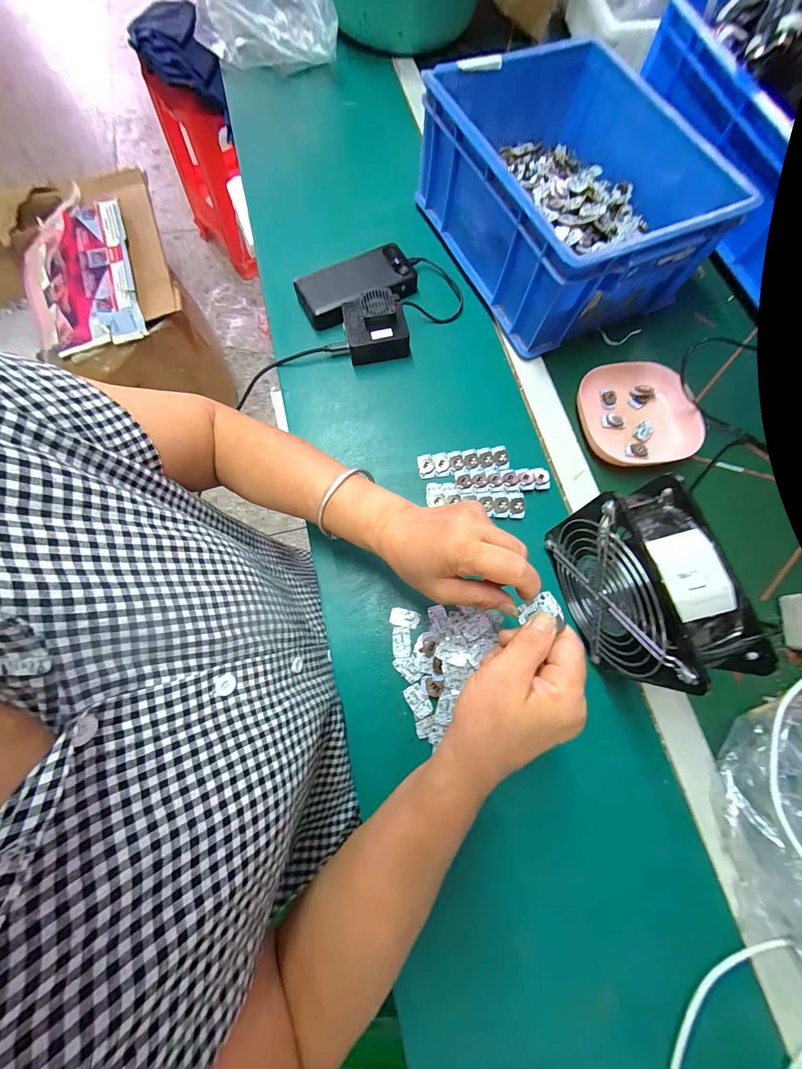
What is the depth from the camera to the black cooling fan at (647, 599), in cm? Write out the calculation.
Edge pixels: (596, 497), (705, 695)
Physical span across the view ~ 19.8 cm
Span in the image = sqrt((705 - 596)**2 + (695 - 497)**2) = 226 px
Focal length ~ 350 px
Depth = focal length * physical span / span in the image = 350 * 19.8 / 226 = 30.7 cm
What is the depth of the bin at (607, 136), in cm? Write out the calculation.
Edge pixels: (482, 59), (657, 310)
Physical span across the view ~ 40.5 cm
Span in the image = sqrt((657 - 482)**2 + (310 - 59)**2) = 306 px
Depth = focal length * physical span / span in the image = 350 * 40.5 / 306 = 46.3 cm
